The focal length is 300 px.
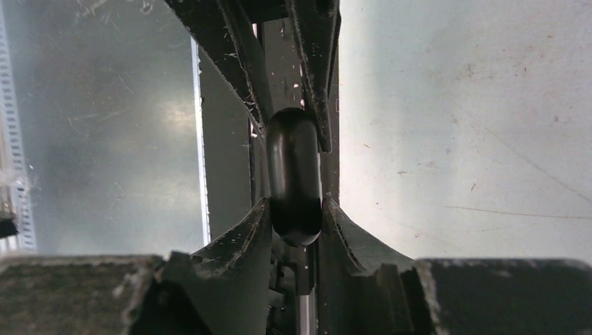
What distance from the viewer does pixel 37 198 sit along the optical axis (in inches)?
18.17

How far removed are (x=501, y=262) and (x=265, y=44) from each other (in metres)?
0.299

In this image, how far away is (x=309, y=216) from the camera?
0.135 m

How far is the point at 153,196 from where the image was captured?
37.3cm

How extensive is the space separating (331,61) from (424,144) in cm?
16.2

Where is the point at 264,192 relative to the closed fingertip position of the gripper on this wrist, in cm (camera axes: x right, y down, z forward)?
(-3.5, 0.8, 16.6)

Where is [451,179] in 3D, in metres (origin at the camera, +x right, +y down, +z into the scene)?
(0.130, 0.009, 0.255)

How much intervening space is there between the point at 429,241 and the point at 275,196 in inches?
7.52

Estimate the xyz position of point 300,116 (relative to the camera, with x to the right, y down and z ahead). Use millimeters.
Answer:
(1, -23, 135)

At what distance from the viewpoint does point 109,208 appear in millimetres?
406

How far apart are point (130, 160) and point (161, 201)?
69 millimetres

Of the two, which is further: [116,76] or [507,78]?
[116,76]

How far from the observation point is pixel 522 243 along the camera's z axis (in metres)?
0.242

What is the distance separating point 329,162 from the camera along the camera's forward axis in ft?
0.969

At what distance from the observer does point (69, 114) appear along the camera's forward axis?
0.411 metres

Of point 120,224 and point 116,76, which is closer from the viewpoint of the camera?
point 116,76

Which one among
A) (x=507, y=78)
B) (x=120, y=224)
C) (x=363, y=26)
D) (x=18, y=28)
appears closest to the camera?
(x=507, y=78)

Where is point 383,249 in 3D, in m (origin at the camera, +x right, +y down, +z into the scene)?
(0.024, 0.023, 0.084)

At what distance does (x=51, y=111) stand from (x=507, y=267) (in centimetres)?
55.1

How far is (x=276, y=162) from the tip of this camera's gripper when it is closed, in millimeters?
27

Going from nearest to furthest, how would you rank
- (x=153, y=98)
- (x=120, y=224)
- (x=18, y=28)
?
(x=153, y=98) → (x=120, y=224) → (x=18, y=28)

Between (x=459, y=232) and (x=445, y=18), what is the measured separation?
179mm

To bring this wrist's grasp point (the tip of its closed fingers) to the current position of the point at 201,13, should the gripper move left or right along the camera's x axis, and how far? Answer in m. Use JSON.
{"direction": "left", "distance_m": 0.034}

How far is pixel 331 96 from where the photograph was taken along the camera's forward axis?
0.286m

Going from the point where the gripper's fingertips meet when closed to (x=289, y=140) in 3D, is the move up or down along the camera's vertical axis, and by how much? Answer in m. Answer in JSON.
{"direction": "up", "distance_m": 0.030}

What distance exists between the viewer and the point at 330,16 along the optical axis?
11.3 cm

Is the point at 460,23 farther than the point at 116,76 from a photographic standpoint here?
No
